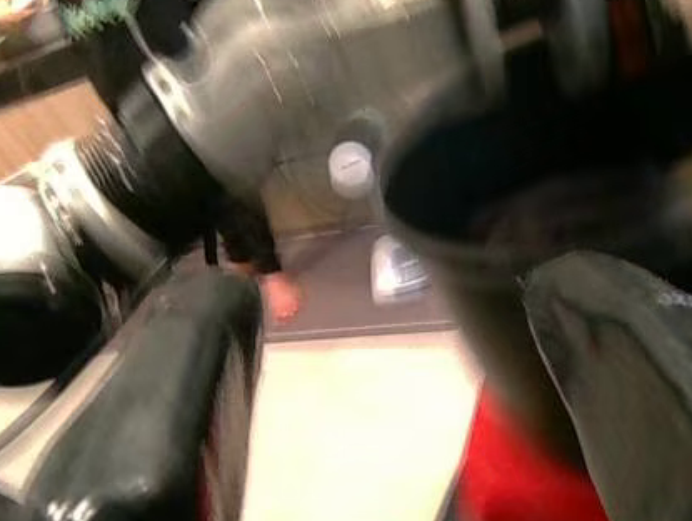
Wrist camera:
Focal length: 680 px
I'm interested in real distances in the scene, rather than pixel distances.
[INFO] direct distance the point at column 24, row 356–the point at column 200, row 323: 9.6 inches
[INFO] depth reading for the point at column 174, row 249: 11.6 inches
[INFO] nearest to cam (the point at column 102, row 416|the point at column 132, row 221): the point at column 102, row 416
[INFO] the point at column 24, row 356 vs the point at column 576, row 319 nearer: the point at column 576, row 319
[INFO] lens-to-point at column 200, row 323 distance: 2.9 inches
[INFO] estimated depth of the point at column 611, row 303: 2.9 inches
